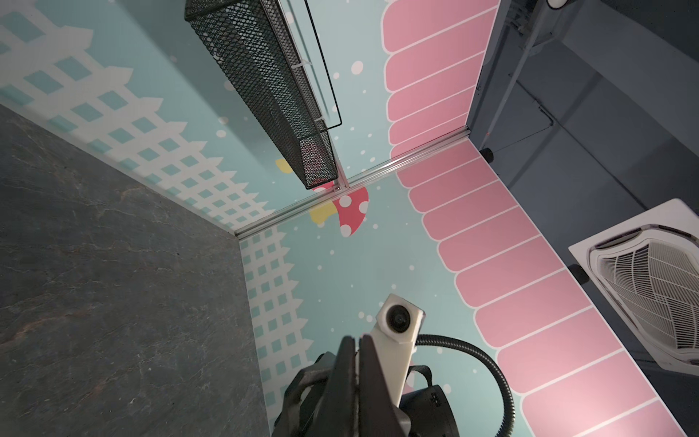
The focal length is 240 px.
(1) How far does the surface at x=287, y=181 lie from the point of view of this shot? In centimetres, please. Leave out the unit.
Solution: 81.4
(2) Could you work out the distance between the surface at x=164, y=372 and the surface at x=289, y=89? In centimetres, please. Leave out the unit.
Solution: 54.4
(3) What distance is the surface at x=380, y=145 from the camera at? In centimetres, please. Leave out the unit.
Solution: 84.6
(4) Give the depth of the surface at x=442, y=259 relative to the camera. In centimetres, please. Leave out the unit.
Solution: 77.7
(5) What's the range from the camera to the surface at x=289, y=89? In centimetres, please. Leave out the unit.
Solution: 49.4
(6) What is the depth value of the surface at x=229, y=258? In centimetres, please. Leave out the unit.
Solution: 77.7
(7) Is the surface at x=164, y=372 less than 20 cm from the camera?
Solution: no
